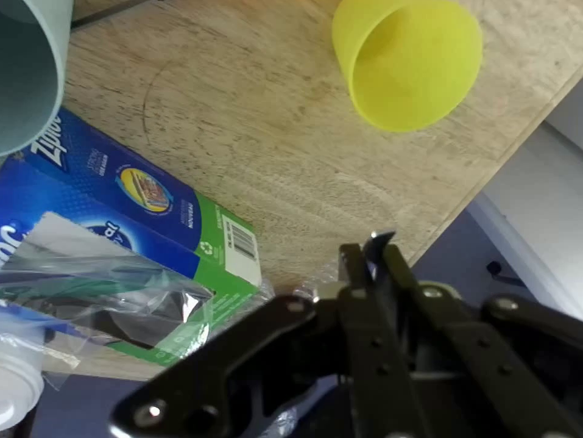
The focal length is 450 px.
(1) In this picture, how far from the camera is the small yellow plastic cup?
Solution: approximately 0.277 m
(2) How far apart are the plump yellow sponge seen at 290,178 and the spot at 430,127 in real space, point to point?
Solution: I can't spot any plump yellow sponge.
